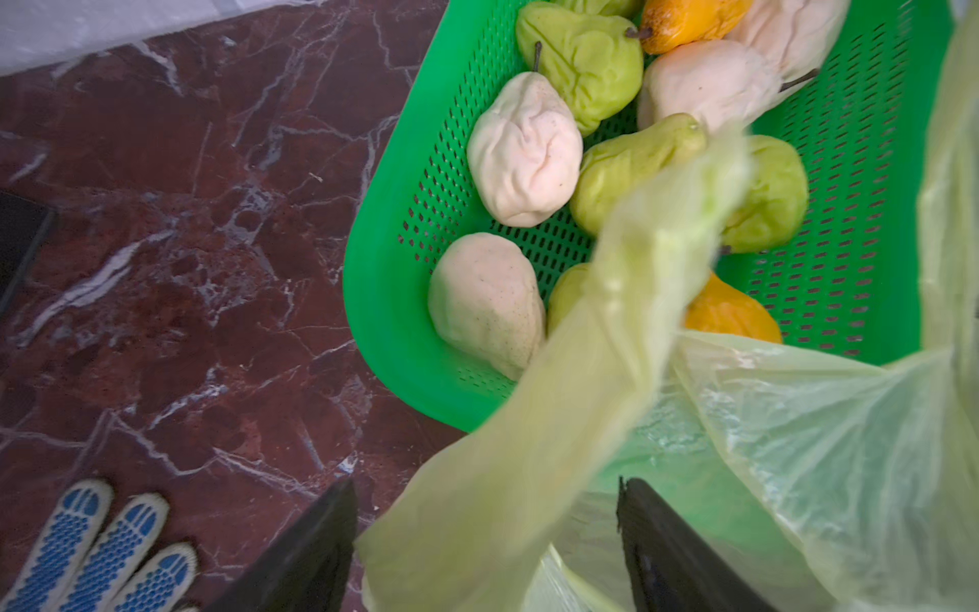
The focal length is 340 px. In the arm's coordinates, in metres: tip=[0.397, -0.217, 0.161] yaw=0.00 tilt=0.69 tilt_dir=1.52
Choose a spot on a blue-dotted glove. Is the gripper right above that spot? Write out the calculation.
Blue-dotted glove: at (100, 546)
Going straight down, the gripper lands at: (478, 430)
Offset right in the image ≈ -0.238 m
Offset up in the image ≈ -0.063 m
Image right, in the arm's axes = (cos(yaw), sin(yaw)) = (cos(0.00), sin(0.00)) = (1.000, 0.000)
Image up, in the arm's axes = (-sin(yaw), cos(yaw)) = (0.000, 1.000)
Move = offset right × image right + offset up × image up = -0.238 × (1.000, 0.000) + (-0.063) × (0.000, 1.000) = (-0.238, -0.063) m
Target = tip + move = (0.397, -0.217) + (-0.238, -0.063) = (0.159, -0.280) m
Length of the move = √((-0.238)² + (-0.063)²) = 0.246 m
Lined up (within 0.02 m)? 0.246 ≥ 0.02, so no
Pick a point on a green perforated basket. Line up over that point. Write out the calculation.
Green perforated basket: at (391, 297)
Going straight down, the gripper lands at: (478, 430)
Offset right in the image ≈ -0.045 m
Offset up in the image ≈ 0.069 m
Image right, in the arm's axes = (cos(yaw), sin(yaw)) = (cos(0.00), sin(0.00)) = (1.000, 0.000)
Image up, in the arm's axes = (-sin(yaw), cos(yaw)) = (0.000, 1.000)
Move = offset right × image right + offset up × image up = -0.045 × (1.000, 0.000) + 0.069 × (0.000, 1.000) = (-0.045, 0.069) m
Target = tip + move = (0.397, -0.217) + (-0.045, 0.069) = (0.352, -0.148) m
Length of the move = √((-0.045)² + 0.069²) = 0.082 m
Lined up already (within 0.02 m)? 0.082 ≥ 0.02, so no
